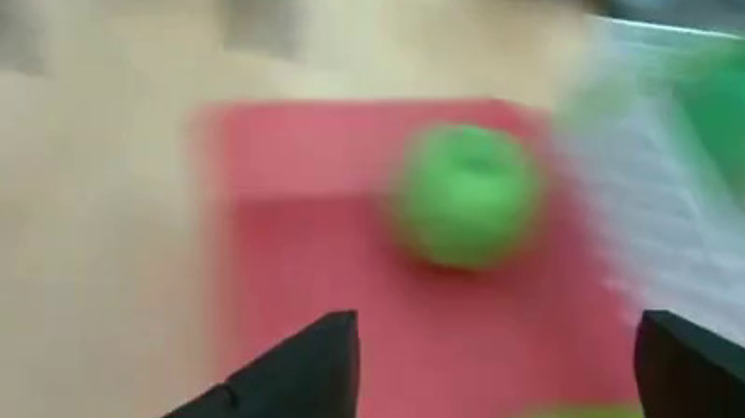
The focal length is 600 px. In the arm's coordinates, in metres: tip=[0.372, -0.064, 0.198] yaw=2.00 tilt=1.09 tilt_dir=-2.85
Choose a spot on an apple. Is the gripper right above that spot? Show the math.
Apple: at (469, 193)
Spot straight below the gripper: below the image
Gap right in the image ≈ 0.036 m
Gap up in the image ≈ 0.152 m
Image right, in the arm's axes = (cos(yaw), sin(yaw)) = (cos(2.00), sin(2.00)) = (-0.416, 0.909)
Image up, in the arm's axes = (-sin(yaw), cos(yaw)) = (-0.909, -0.416)
Move = gap right · image right + gap up · image up = 0.036 · (-0.416, 0.909) + 0.152 · (-0.909, -0.416) = (-0.153, -0.031) m
New position = tip + move = (0.372, -0.064) + (-0.153, -0.031) = (0.219, -0.095) m
Distance to move = √((-0.153)² + (-0.031)²) = 0.156 m
Lined up (within 0.02 m)? 0.156 ≥ 0.02, so no
